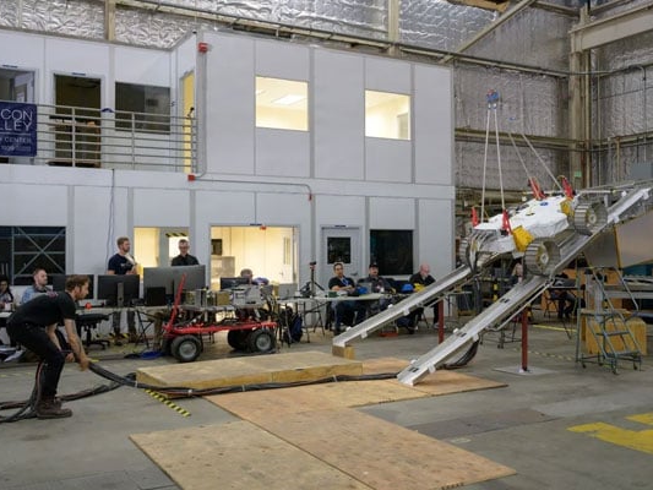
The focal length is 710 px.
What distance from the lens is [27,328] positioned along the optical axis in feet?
23.9

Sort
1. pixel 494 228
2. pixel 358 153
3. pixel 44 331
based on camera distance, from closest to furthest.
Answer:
1. pixel 44 331
2. pixel 494 228
3. pixel 358 153

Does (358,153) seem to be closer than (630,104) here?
Yes

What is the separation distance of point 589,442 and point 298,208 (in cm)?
1032

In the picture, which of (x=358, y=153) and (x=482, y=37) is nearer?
(x=358, y=153)

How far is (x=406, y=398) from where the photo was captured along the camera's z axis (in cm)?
826

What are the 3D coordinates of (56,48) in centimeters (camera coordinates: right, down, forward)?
(-579, -423, 1550)

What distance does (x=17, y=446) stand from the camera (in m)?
6.46

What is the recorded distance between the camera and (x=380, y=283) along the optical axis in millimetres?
14762

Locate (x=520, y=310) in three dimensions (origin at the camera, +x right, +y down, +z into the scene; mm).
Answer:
(2727, 923, 9877)

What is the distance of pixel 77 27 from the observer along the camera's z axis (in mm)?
17697

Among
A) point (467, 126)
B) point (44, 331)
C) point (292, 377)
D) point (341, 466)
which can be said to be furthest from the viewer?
point (467, 126)

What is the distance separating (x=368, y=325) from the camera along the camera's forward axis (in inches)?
427

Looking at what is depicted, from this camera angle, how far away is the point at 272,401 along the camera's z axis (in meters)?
8.09

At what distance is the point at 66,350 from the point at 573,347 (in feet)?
28.3

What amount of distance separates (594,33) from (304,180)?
13464 millimetres

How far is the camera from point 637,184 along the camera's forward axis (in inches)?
484

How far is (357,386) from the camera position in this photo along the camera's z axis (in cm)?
890

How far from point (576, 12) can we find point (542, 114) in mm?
3991

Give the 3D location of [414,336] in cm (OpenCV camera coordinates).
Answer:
(180, 187, 1442)

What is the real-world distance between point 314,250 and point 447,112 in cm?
529

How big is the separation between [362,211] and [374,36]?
7.21 metres

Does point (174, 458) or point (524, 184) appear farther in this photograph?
point (524, 184)
